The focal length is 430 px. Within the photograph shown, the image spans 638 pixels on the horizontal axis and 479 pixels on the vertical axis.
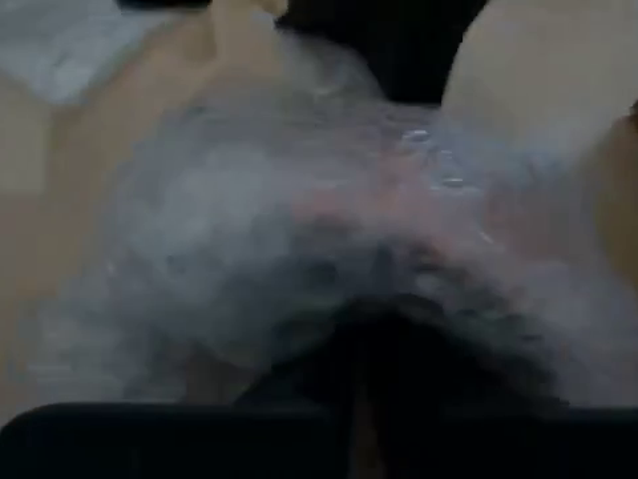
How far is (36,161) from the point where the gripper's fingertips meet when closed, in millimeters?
165

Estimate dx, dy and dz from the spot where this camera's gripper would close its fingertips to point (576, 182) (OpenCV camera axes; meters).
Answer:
(0.132, -0.050, 0.127)

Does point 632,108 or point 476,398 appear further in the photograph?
point 632,108

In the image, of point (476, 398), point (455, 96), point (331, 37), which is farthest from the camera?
point (455, 96)

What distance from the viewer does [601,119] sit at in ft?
0.870

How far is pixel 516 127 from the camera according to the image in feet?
0.825

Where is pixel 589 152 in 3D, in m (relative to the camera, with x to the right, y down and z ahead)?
(0.157, -0.050, 0.249)

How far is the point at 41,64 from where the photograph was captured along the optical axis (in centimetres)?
21.8

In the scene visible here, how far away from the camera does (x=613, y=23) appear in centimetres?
32.3

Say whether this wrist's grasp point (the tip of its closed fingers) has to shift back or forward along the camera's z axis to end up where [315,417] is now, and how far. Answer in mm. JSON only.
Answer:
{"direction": "back", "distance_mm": 75}

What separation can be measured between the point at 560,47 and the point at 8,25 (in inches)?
13.43

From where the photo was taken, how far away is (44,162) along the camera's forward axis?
189 mm

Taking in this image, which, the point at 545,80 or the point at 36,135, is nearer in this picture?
the point at 36,135

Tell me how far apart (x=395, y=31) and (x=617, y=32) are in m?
0.265

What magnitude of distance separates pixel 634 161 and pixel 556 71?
0.256 feet

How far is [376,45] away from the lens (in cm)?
16.0

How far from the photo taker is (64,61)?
0.726 ft

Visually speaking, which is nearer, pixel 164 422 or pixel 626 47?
pixel 164 422

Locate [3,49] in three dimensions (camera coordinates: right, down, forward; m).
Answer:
(-0.164, -0.098, 0.220)

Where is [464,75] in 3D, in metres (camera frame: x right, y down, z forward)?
(0.090, -0.102, 0.267)

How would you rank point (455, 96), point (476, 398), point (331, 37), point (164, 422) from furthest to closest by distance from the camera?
point (455, 96) → point (331, 37) → point (476, 398) → point (164, 422)

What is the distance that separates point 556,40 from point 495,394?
12.68 inches

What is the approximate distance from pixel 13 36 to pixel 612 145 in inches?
13.40

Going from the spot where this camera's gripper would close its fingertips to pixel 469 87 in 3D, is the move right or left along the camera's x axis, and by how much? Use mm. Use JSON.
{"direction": "right", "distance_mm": 82}

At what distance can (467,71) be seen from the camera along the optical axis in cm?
26.9

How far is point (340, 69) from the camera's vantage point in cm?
17.1

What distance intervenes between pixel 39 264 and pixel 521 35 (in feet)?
1.049
